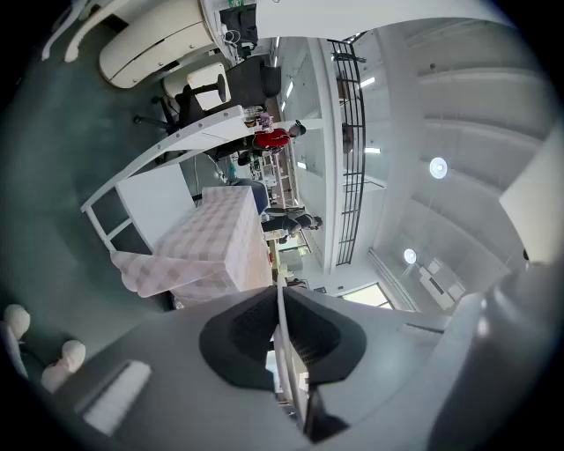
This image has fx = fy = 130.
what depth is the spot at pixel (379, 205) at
407.1 cm

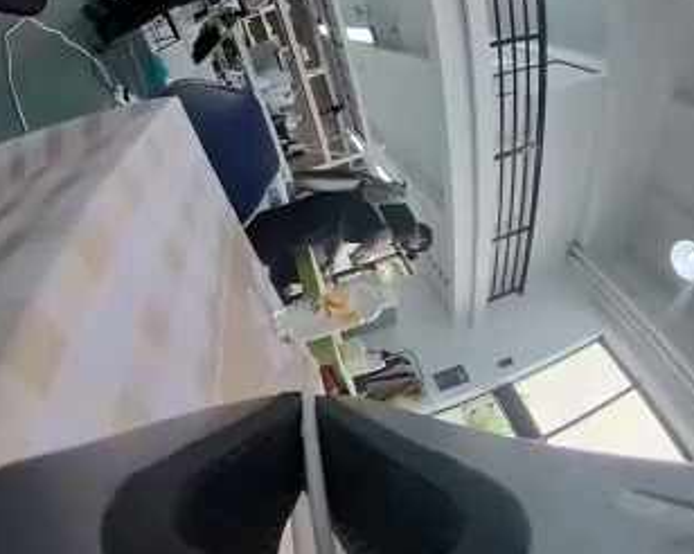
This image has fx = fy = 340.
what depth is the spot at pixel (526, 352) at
455.8 cm

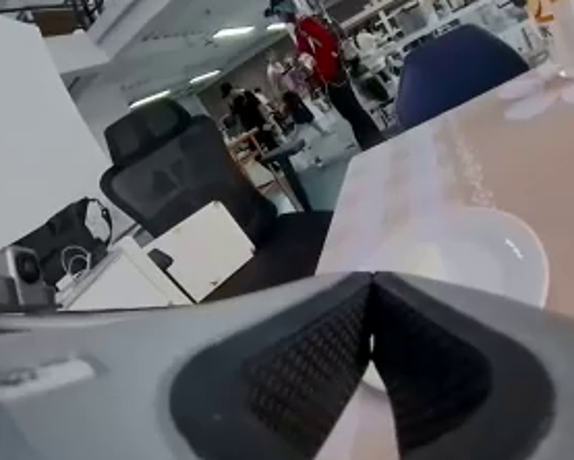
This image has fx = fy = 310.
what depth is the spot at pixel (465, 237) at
22.4 cm

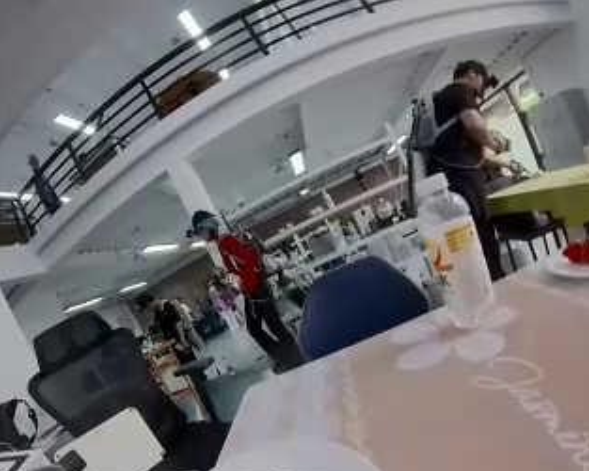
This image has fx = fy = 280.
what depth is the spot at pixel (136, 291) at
459.8 cm

